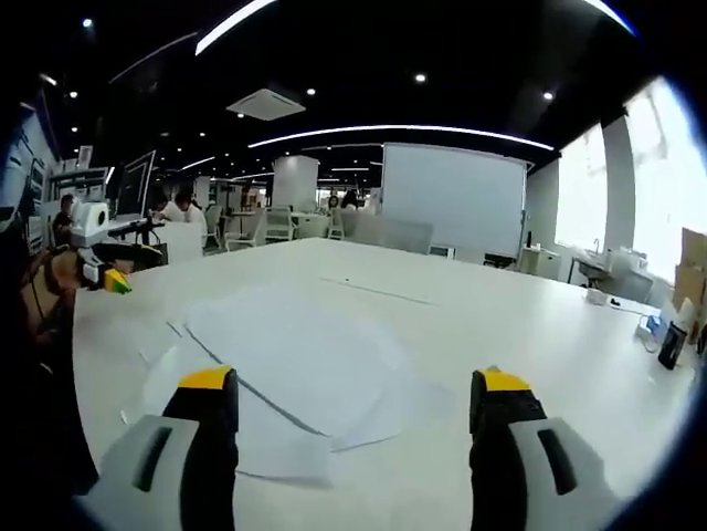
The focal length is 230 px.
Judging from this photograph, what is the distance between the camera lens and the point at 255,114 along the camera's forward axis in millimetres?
2901

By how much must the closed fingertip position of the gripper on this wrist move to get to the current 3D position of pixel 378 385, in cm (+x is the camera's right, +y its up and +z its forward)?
(1.5, -7.1, 10.1)

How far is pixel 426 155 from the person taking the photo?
1199 millimetres

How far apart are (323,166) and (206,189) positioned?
3084 millimetres

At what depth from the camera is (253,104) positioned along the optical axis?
8.343 feet

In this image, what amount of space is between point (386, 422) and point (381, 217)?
46.17 inches

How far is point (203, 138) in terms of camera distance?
12.954 feet

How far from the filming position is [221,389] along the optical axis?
0.261 feet

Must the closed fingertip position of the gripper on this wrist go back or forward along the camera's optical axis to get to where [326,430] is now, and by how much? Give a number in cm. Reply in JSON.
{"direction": "forward", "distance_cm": 3.5}

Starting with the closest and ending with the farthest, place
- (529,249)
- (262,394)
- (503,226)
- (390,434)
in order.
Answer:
(390,434) < (262,394) < (503,226) < (529,249)

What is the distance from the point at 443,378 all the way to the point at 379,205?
1228mm

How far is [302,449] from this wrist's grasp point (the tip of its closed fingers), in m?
0.105

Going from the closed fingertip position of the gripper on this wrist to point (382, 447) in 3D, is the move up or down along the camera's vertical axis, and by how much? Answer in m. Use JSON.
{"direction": "down", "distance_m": 0.093}

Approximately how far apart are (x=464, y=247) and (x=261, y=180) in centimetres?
500.7

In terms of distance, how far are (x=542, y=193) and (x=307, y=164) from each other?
5467 millimetres

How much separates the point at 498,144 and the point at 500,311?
16.065 ft

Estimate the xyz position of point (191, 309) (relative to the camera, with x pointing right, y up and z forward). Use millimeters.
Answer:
(-290, -72, 337)

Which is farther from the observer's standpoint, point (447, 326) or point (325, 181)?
point (325, 181)

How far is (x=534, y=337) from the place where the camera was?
1.059 ft

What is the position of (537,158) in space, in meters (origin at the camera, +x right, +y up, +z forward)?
(4.020, 2.417, 3.480)

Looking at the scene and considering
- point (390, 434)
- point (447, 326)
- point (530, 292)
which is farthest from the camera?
point (530, 292)

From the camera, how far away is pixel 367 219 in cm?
128.9

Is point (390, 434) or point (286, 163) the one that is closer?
point (390, 434)

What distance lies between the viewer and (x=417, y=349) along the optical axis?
305 mm

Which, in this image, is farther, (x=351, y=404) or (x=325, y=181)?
(x=325, y=181)

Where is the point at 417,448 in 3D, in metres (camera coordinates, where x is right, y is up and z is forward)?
(0.053, -0.152, 0.148)

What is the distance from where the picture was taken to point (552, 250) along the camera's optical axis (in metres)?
3.103
